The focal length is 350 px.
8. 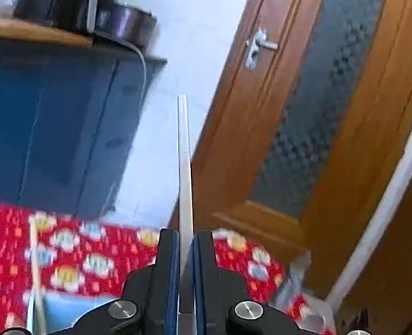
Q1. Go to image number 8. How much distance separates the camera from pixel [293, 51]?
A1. I'd estimate 4.5 feet.

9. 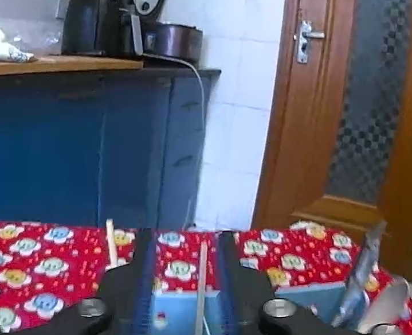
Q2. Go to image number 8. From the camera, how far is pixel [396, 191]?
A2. Somewhere near 4.5 feet.

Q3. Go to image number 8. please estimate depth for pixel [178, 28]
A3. The depth is 4.8 feet.

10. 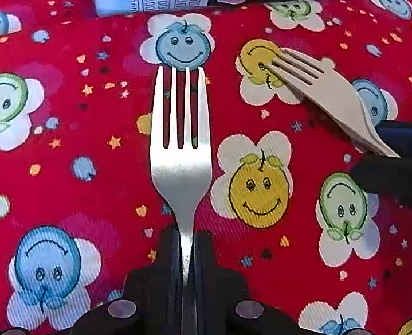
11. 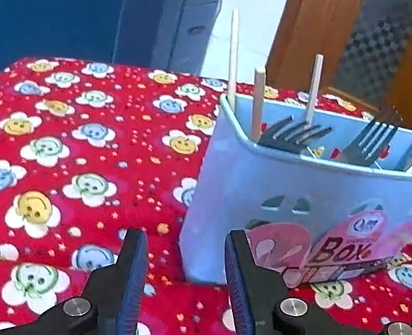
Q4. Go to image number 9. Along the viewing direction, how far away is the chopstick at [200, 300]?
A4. The chopstick at [200, 300] sits about 0.7 feet away.

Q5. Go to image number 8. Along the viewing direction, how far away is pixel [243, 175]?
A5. It's about 5.1 feet away.

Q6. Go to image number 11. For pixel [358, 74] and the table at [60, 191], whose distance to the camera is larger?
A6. Pixel [358, 74].

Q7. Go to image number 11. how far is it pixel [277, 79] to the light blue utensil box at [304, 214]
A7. My estimate is 4.7 feet.

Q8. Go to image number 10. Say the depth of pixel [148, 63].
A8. It's 0.5 feet away.

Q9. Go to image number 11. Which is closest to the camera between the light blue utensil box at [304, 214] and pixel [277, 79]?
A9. The closer one is the light blue utensil box at [304, 214].

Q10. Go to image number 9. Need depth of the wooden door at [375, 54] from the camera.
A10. I'd say 4.2 feet.

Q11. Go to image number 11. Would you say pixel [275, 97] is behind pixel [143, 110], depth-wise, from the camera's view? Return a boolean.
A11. true

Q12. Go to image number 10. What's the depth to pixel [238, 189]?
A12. It's 0.4 feet away.

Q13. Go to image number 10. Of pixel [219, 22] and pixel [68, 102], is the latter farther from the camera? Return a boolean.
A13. false

